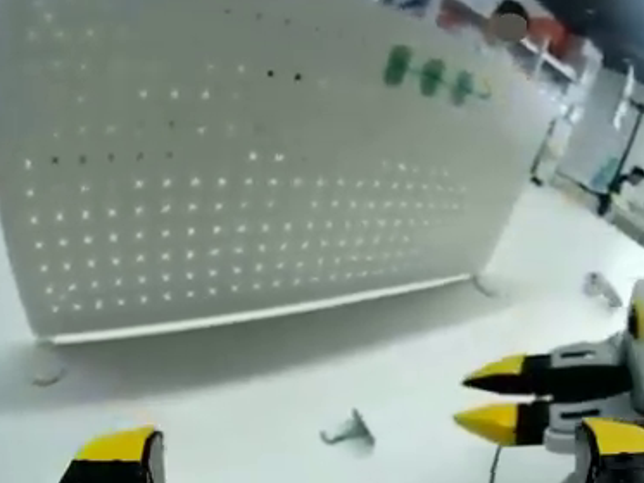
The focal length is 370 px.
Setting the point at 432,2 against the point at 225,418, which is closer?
the point at 225,418

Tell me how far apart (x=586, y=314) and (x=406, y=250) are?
0.476m

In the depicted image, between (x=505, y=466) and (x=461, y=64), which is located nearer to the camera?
(x=505, y=466)

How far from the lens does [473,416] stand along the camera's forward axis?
0.207 meters

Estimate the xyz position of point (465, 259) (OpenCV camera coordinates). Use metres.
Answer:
(0.248, 0.030, 0.605)

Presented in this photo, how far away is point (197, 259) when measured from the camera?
0.361 meters

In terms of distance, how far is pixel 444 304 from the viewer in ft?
1.818

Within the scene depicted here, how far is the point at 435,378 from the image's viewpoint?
410 millimetres

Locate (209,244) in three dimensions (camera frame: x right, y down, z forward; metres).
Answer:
(-0.113, 0.002, 0.358)

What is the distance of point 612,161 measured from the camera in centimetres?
165.5

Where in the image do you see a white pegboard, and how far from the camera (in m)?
(240, 131), 0.310 m

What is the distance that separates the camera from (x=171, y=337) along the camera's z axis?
0.381m

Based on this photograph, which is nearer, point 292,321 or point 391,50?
point 391,50

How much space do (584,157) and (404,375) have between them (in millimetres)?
5147

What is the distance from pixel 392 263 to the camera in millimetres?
511

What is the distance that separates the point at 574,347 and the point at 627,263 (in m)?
1.264

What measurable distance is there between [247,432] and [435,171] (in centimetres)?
37.2

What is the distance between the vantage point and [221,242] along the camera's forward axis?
364 millimetres

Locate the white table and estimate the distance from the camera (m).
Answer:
(208, 390), 0.335 m

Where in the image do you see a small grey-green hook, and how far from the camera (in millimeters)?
(349, 433), 324 millimeters
